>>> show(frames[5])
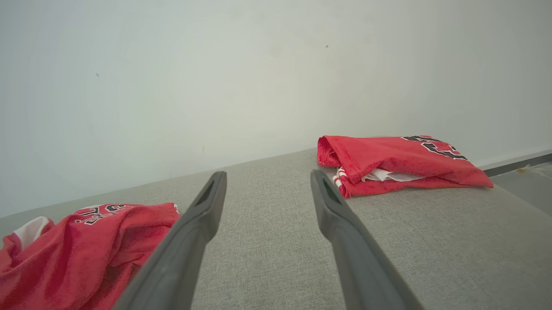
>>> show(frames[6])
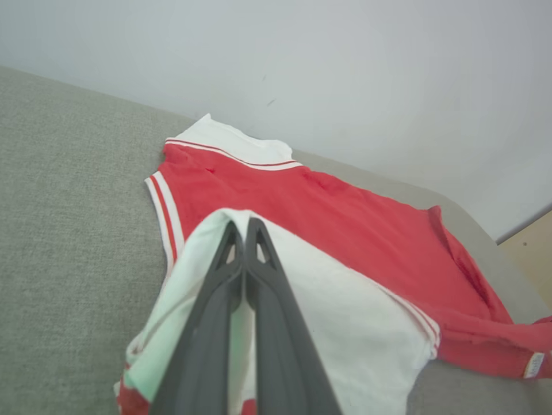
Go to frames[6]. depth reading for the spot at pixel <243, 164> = 30.2 centimetres
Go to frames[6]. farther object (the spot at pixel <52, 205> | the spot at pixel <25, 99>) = The spot at pixel <25, 99>
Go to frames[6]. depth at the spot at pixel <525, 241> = 118.4 centimetres
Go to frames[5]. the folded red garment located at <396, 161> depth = 27.2 centimetres
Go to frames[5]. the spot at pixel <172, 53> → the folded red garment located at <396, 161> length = 53.2 centimetres
